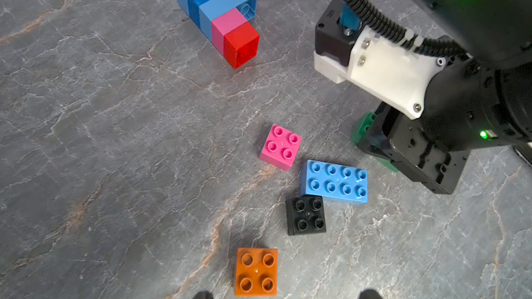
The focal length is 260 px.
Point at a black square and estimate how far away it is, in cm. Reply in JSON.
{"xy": [306, 214], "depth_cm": 24.3}
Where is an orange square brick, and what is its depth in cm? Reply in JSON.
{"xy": [256, 282], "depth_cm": 19.9}
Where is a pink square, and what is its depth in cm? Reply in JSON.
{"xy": [282, 142], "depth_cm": 25.6}
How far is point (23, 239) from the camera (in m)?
0.206
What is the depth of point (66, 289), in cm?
20.4
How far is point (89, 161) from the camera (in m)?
0.232
